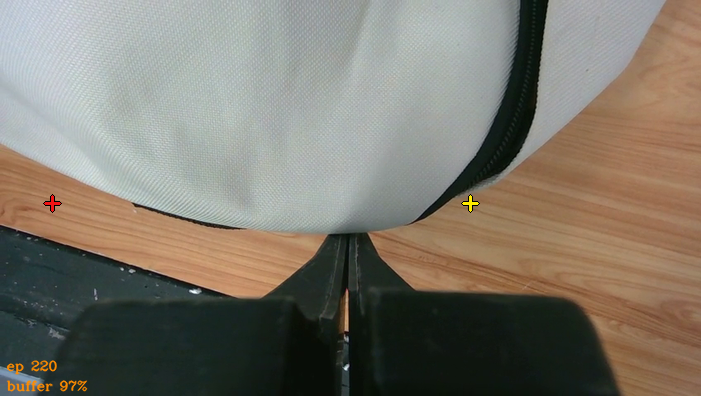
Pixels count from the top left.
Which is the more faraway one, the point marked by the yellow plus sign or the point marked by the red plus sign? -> point marked by the red plus sign
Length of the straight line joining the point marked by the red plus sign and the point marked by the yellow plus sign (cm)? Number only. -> 24.1
